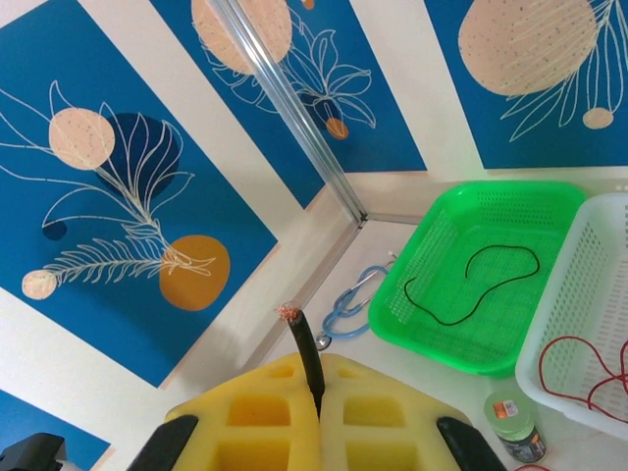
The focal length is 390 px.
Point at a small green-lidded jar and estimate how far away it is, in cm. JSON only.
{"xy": [506, 407], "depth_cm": 44.6}
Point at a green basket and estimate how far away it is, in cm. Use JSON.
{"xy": [478, 215], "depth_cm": 78.6}
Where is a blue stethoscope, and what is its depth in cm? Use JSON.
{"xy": [340, 311], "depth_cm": 84.3}
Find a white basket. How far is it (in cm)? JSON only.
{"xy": [583, 303], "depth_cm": 55.0}
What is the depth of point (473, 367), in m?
0.51
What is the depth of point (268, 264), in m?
0.93
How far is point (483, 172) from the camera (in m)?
0.74
